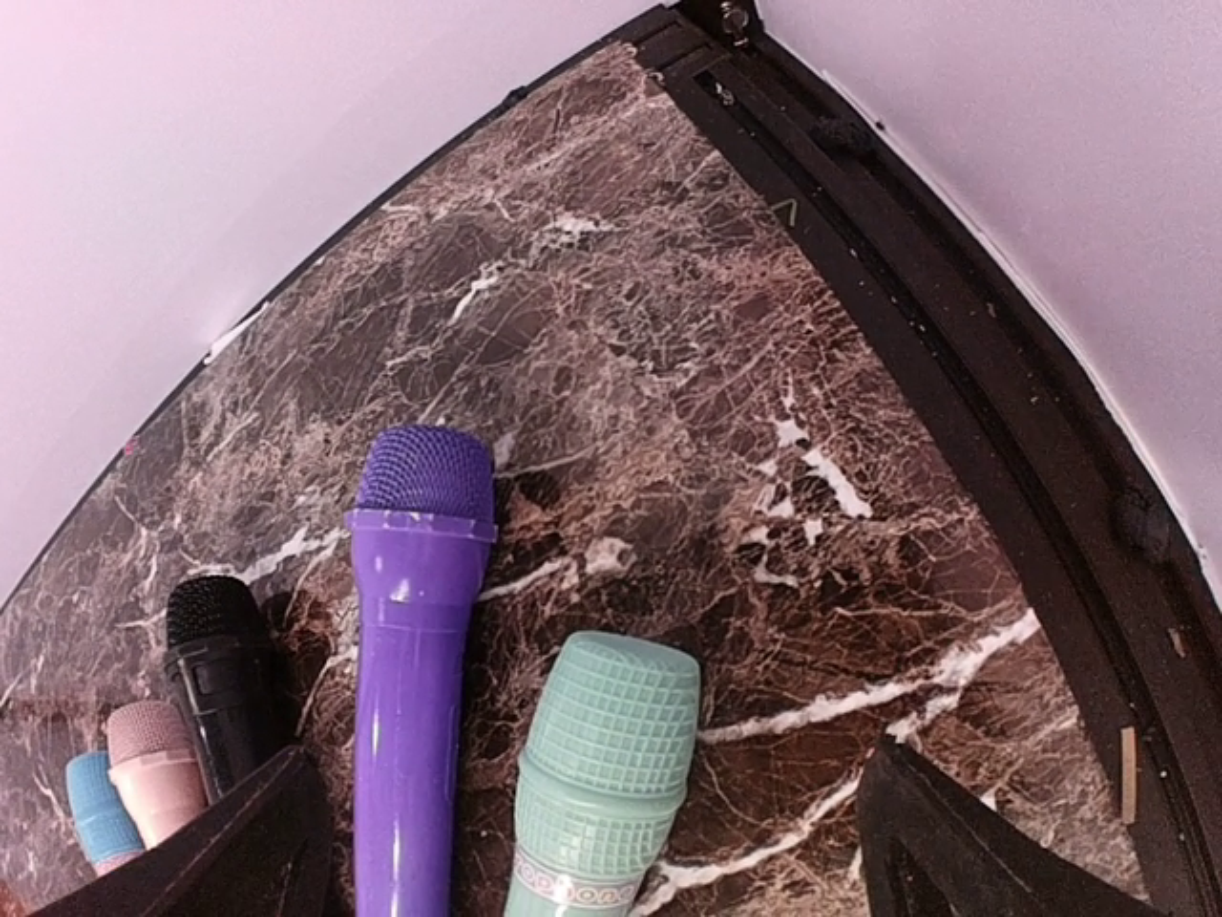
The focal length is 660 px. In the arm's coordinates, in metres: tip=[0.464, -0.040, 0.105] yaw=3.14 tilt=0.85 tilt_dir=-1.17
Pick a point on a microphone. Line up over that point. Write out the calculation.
Microphone: at (604, 763)
Going straight down, the gripper lands at: (727, 733)
Offset right in the picture ≈ -0.020 m
Offset up in the picture ≈ -0.003 m
Picture right, in the arm's axes = (cos(yaw), sin(yaw)) = (cos(3.14), sin(3.14)) = (-1.000, 0.002)
Picture up, in the arm's axes = (-sin(yaw), cos(yaw)) = (-0.002, -1.000)
Move = offset right · picture right + offset up · picture up = -0.020 · (-1.000, 0.002) + (-0.003) · (-0.002, -1.000) = (0.020, 0.003) m
New position = tip + move = (0.464, -0.040) + (0.020, 0.003) = (0.484, -0.037) m
Distance to move = √(0.020² + 0.003²) = 0.02022 m
Already lined up (within 0.02 m)? 0.02022 ≥ 0.02, so no
